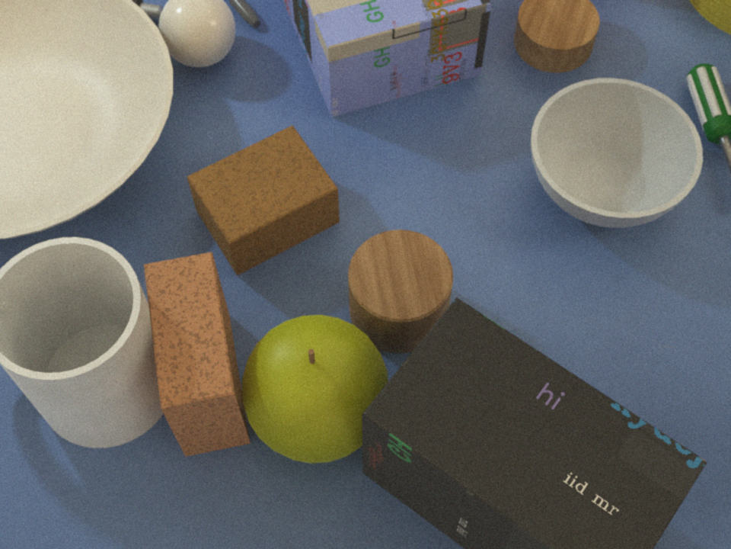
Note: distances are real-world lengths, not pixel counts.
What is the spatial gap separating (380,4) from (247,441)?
235 millimetres

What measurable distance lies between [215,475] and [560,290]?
0.637 feet

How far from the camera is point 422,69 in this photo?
55.5 cm

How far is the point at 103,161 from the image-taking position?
0.544 metres

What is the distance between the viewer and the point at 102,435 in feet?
1.509

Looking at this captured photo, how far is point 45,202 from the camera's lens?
20.94 inches

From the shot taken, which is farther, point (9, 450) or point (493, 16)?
point (493, 16)

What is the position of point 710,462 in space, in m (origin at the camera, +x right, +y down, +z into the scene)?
(0.161, 0.088, 0.470)

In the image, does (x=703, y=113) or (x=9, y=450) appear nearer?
(x=9, y=450)

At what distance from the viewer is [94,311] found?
48.6 cm

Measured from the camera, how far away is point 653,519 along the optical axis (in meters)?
0.378

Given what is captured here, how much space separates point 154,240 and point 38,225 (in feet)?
0.203

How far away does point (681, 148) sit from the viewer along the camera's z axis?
1.723 ft

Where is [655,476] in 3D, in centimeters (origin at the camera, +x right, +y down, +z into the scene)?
(11.1, 7.7, 38.6)

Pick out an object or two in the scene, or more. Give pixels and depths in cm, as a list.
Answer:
- screwdriver (712, 106): 54.7 cm

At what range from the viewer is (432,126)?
0.562 meters

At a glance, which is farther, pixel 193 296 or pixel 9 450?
pixel 9 450

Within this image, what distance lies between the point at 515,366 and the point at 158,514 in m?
0.179
